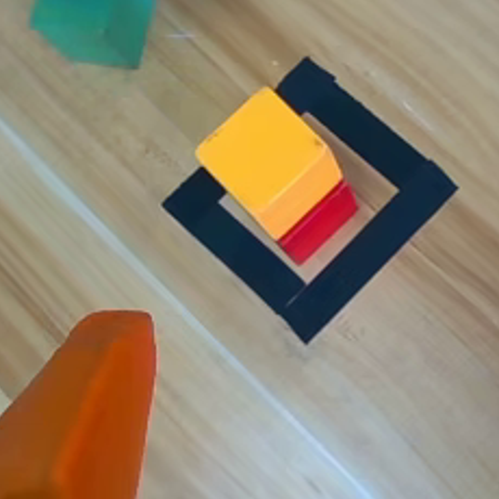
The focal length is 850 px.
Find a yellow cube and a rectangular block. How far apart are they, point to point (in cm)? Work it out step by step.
Yellow cube: at (272, 163), depth ≈ 32.8 cm
Rectangular block: at (339, 207), depth ≈ 37.8 cm
Gap in the image plane ≈ 2.8 cm
Depth gap = 37.8 − 32.8 = 5.0 cm
Straight-line distance = √(gap in the image plane² + depth gap²) = √(2.8² + 5.0²) = 5.7 cm
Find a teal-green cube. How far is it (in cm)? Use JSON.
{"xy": [92, 11], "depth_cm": 39.7}
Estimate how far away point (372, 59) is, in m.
0.417
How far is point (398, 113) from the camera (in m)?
0.410
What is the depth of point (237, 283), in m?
0.405
